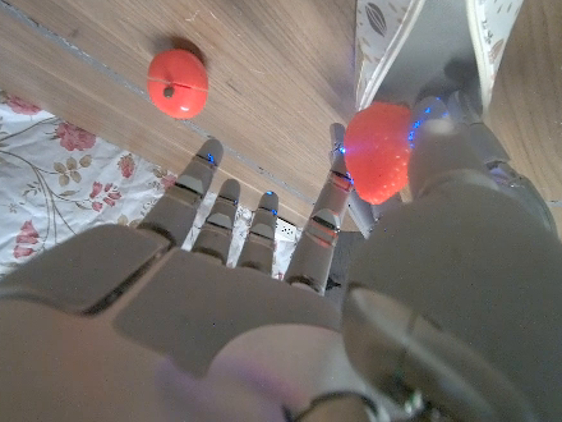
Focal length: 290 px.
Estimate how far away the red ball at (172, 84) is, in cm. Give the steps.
True size ~ 5.4 cm
Edges: (147, 84), (207, 84)
Size in the image = 207 - 147 = 60 px
Depth = focal length * true size / size in the image = 290 * 5.4 / 60 = 26.1 cm
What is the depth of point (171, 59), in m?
0.259
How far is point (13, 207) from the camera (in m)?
0.467
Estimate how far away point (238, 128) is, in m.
0.400
